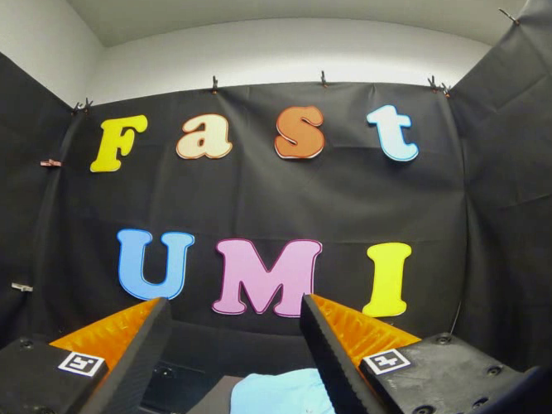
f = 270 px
The spot at pixel (81, 271) closer than 170cm to the lens? (Y/N)
=> Y
Which is nearer to us in this shot, the spot at pixel (416, 204) or the spot at pixel (114, 119)?
=> spot at pixel (416, 204)
Need depth of the spot at pixel (85, 132) from the camera. Answer in cm. Digits only.
=> 111.0
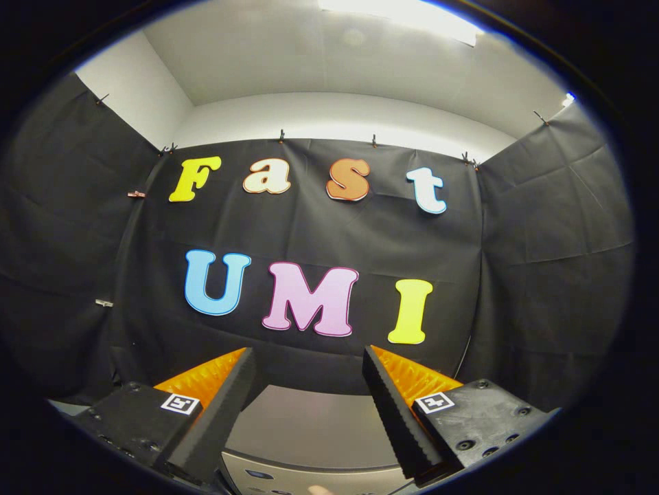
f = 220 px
The spot at pixel (462, 267) closer than 37cm to the lens? (Y/N)
=> N
Which is nearer to us in this shot, the spot at pixel (370, 144) or the spot at pixel (304, 304)?
=> spot at pixel (304, 304)
Need depth of the spot at pixel (252, 166) from the camera. Answer in cm. Digits only.
=> 103.5
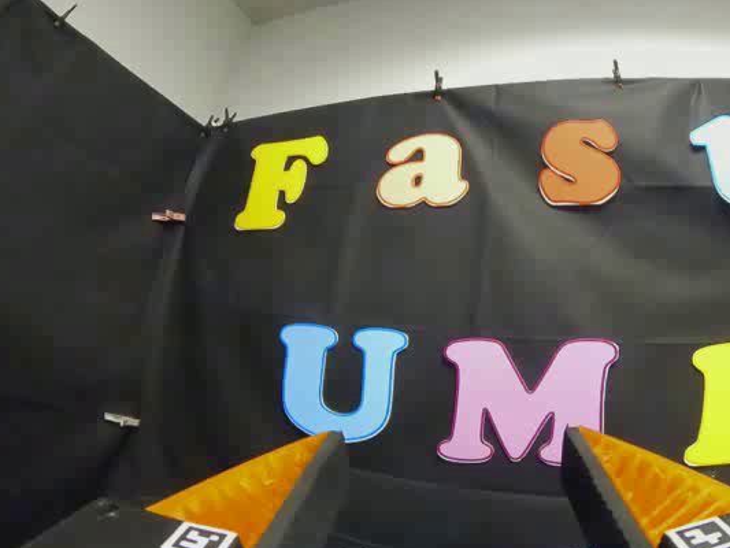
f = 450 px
The black cloth wall located at (503, 281) closer than 40cm to the lens? (Y/N)
=> N
Which is nearer to us in this shot, the spot at pixel (365, 56) or the spot at pixel (580, 189)?
=> spot at pixel (580, 189)
Need depth of the spot at pixel (174, 200) from the camera. Answer in cm. Digits only.
=> 140.3
